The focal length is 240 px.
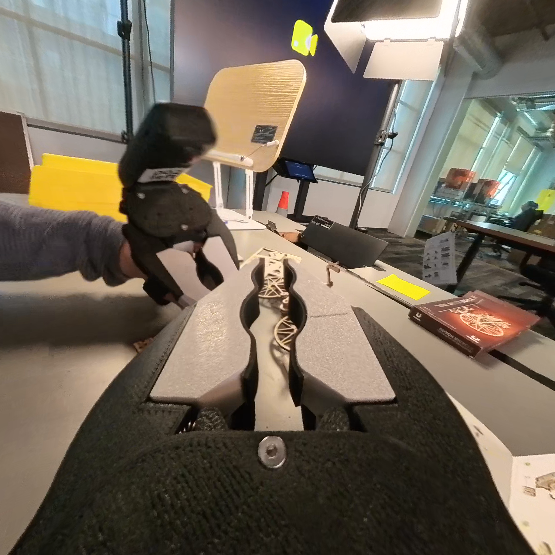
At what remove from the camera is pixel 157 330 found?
241mm

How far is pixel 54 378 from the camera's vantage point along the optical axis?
0.574 ft

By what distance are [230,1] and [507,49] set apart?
4.773 metres

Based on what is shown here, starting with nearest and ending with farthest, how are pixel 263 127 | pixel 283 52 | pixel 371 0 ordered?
pixel 371 0 → pixel 263 127 → pixel 283 52

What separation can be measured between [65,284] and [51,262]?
0.069 meters

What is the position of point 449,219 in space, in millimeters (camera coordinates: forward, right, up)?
(4886, 3409, 1117)

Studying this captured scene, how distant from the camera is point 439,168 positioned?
4.581 metres

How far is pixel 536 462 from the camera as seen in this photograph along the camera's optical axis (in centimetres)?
17.0

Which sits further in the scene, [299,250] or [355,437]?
[299,250]

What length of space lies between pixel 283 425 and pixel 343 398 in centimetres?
13.6

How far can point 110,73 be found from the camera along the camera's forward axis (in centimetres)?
213.5

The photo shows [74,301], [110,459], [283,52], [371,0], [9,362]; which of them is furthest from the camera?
[283,52]

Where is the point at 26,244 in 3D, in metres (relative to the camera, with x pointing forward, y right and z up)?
(0.214, -0.221, 0.028)

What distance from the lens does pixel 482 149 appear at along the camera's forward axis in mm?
5077

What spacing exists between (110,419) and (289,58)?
76.80 inches

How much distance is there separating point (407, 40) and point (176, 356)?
34.18 inches

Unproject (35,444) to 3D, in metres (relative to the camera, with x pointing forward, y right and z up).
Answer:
(0.136, -0.138, -0.096)

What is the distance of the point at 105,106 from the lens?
220.1 centimetres

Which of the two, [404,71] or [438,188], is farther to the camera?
[438,188]

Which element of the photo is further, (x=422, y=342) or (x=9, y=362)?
(x=422, y=342)

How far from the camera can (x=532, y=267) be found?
6.840ft

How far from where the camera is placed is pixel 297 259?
50.9 cm

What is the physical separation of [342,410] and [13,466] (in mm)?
182
